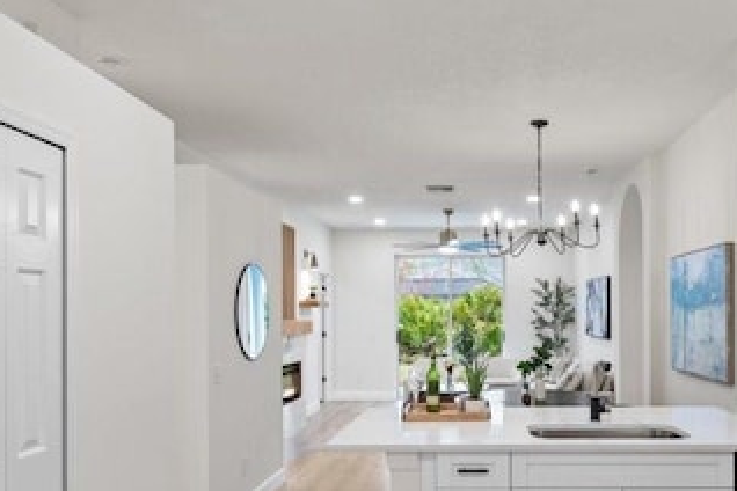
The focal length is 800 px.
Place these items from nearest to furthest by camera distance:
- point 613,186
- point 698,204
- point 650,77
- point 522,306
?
1. point 650,77
2. point 698,204
3. point 613,186
4. point 522,306

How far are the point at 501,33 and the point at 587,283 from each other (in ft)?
22.6

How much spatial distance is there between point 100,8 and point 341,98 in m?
1.65

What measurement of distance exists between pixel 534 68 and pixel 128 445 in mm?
2798

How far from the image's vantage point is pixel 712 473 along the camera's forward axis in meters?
3.04

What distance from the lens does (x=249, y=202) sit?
19.5 ft

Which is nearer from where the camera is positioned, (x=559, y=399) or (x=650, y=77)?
(x=650, y=77)

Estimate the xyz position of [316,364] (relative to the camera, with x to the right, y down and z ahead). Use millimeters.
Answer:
(-741, 1778, 11930)

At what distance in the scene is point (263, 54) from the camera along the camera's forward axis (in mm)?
4314

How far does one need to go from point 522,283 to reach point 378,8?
9.17 meters

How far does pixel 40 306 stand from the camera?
2774mm

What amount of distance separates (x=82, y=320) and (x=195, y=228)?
217 centimetres

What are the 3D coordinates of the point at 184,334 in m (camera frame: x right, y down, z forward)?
(-1.11, 0.56, 5.05)

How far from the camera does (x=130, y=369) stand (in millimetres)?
3426

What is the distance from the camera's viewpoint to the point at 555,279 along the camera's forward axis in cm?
1225

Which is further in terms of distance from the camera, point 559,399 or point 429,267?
point 429,267

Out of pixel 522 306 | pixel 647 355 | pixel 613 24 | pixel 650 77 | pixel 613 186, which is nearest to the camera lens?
pixel 613 24

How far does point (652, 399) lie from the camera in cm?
646

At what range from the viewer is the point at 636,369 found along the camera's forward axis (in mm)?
7372

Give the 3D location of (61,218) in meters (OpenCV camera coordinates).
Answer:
(-1.04, -0.08, 2.95)

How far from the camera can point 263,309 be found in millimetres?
6138

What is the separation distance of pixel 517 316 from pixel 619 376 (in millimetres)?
4731

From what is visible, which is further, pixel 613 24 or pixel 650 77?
pixel 650 77
